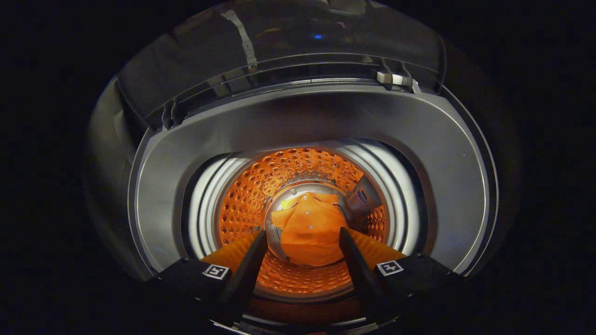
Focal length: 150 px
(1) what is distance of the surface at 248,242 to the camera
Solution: About 11.7 centimetres
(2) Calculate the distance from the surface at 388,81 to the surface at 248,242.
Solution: About 20.4 centimetres
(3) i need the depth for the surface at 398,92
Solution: About 8.5 centimetres
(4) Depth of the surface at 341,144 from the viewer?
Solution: About 15.5 centimetres
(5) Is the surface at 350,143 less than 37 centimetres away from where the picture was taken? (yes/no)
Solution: Yes
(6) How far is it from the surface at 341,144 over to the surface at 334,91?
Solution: About 7.4 centimetres
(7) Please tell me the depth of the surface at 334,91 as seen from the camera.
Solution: About 9.1 centimetres
